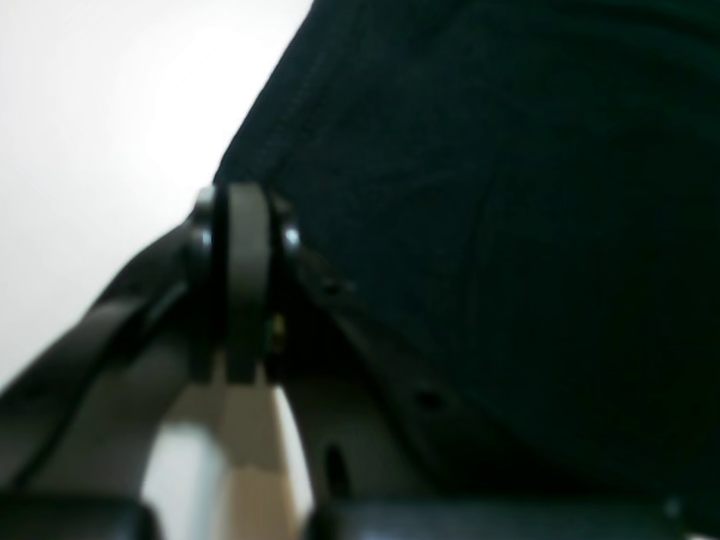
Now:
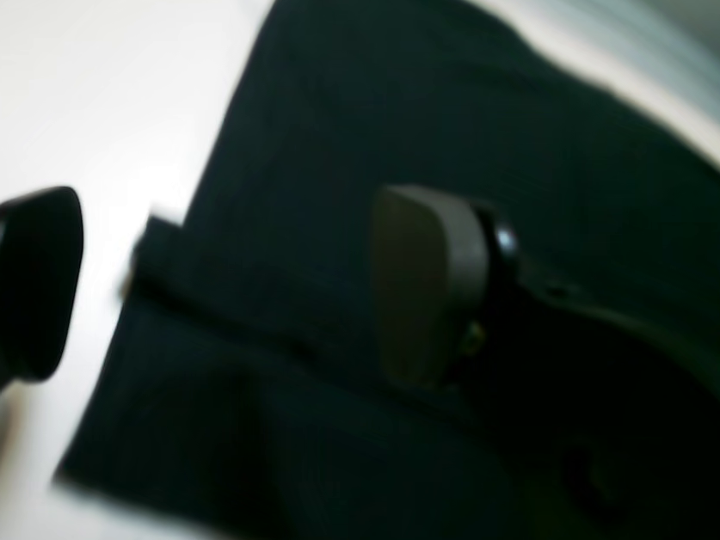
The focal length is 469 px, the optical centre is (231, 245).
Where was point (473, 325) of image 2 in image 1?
on the gripper
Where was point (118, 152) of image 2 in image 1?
out of view
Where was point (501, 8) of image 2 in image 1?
out of view
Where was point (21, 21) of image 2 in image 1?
out of view
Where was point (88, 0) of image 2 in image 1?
out of view
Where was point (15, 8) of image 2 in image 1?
out of view
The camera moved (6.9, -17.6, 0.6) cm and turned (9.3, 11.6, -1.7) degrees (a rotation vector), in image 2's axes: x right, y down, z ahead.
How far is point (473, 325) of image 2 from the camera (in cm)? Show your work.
Same point in image 1: it moves with the camera, so can't triangulate
Estimated depth ~ 7.5 cm
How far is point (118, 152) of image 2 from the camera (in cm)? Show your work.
Same point in image 1: out of view, so can't triangulate
Estimated depth ~ 21.4 cm
